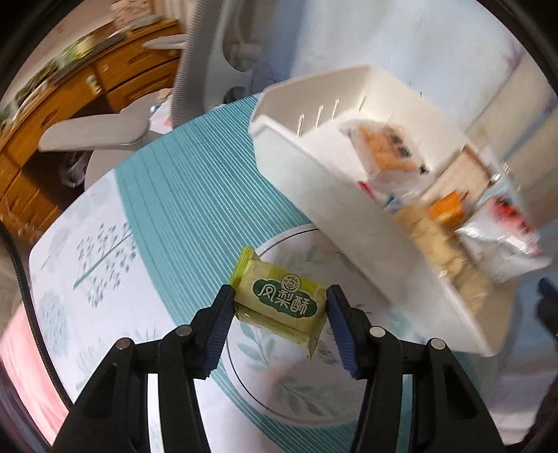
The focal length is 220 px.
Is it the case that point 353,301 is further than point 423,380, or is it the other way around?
point 353,301

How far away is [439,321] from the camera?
5.13 inches

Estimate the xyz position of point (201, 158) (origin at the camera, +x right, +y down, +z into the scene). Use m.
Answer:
(-0.088, -0.090, 0.227)

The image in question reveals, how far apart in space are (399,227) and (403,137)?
177mm

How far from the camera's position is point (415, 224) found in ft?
0.496

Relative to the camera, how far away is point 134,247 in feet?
0.597

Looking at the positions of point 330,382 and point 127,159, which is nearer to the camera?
point 330,382

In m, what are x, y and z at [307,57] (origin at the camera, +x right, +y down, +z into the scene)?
(0.057, -0.346, 0.306)

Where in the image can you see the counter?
(87, 264)

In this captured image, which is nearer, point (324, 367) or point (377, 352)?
point (377, 352)

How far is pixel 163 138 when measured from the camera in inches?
9.27

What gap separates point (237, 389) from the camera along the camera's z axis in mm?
147

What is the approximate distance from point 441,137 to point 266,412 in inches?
15.55

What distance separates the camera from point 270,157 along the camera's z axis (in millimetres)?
175

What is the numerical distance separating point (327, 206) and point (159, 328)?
0.178m

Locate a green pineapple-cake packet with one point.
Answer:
[280,300]

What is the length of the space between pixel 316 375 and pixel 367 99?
1.234ft

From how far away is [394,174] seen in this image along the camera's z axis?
0.202m

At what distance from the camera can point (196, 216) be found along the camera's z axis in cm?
20.0

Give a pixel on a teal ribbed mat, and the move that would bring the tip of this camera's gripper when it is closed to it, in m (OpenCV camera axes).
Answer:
[195, 194], offset (-0.084, -0.078, 0.078)

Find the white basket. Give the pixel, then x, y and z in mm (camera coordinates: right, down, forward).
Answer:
[334, 194], at (40, -29, 145)

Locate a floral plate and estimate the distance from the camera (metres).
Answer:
(279, 379), 0.154 metres
